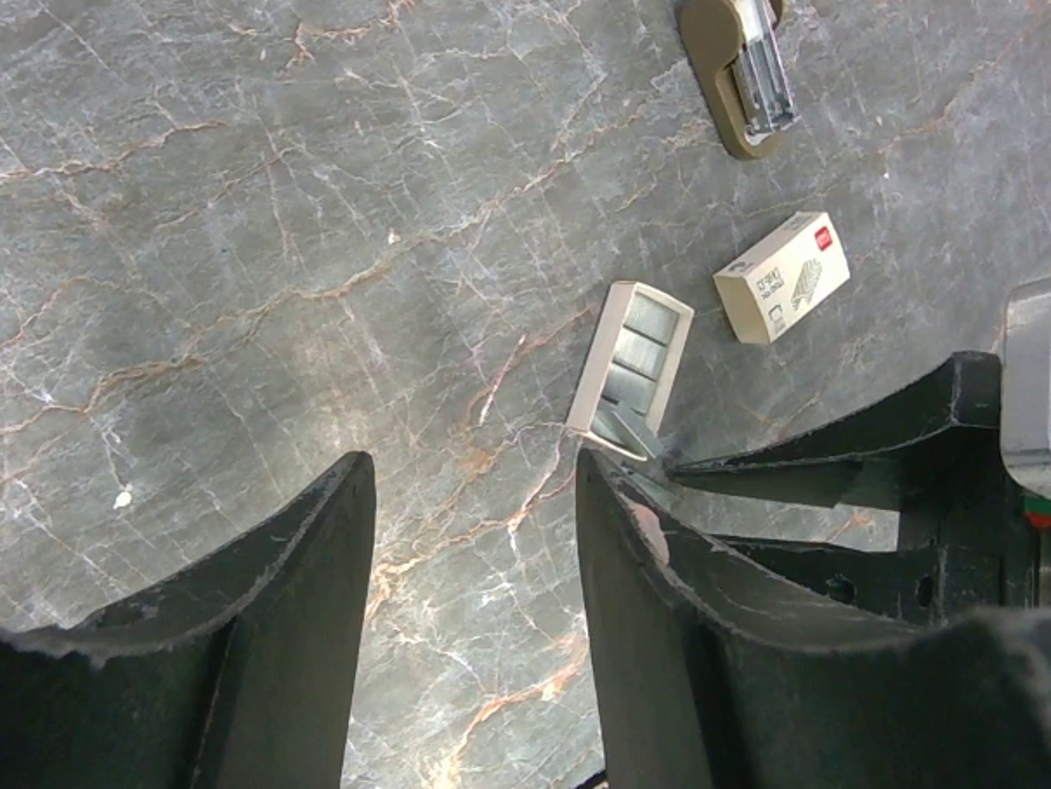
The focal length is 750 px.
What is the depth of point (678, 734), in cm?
7.2
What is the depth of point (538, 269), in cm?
25.4
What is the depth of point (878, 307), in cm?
34.2
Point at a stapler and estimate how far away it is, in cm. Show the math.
Location: (732, 13)
Edge pixels: (691, 61), (779, 54)
Span in pixels = √((779 - 691)² + (61 - 54)²) = 88 px
True span ≈ 3.2 cm
Depth = focal length · true span / span in pixels = 750 · 3.2 / 88 = 27.3 cm
